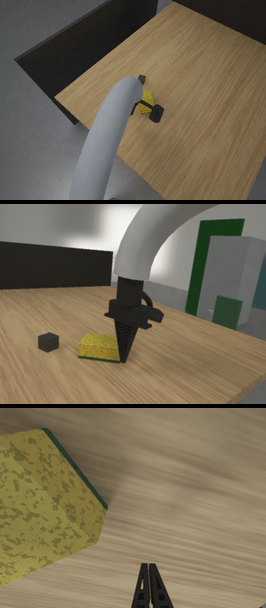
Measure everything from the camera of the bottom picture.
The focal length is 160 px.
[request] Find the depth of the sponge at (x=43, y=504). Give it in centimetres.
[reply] 7
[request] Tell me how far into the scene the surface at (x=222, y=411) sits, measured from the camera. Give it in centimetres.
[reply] 9
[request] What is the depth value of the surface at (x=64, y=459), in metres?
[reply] 0.09
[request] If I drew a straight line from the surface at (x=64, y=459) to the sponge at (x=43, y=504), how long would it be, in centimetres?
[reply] 3
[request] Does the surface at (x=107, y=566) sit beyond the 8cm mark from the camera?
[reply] Yep
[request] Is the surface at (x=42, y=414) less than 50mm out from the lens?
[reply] Nope
